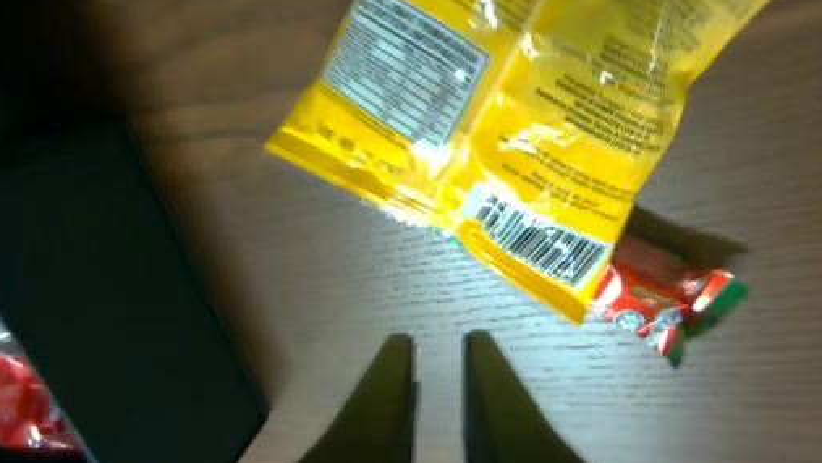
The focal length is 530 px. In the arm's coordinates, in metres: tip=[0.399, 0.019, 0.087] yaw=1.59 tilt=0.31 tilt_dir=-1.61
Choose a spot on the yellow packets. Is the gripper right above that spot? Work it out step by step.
Yellow packets: at (568, 83)
Spot straight below the gripper: (497, 223)
Error right in the picture ≈ 0.015 m
Error up in the picture ≈ 0.042 m
Picture right, in the arm's axes = (cos(yaw), sin(yaw)) = (cos(1.59), sin(1.59)) = (-0.019, 1.000)
Picture up, in the arm's axes = (-sin(yaw), cos(yaw)) = (-1.000, -0.019)
Move = error right * picture right + error up * picture up = 0.015 * (-0.019, 1.000) + 0.042 * (-1.000, -0.019) = (-0.042, 0.014) m
Goal = tip + move = (0.399, 0.019) + (-0.042, 0.014) = (0.357, 0.033) m
Length of the move = sqrt((-0.042)^2 + 0.014^2) = 0.044 m
Lined up (within 0.02 m)? 0.044 >= 0.02, so no
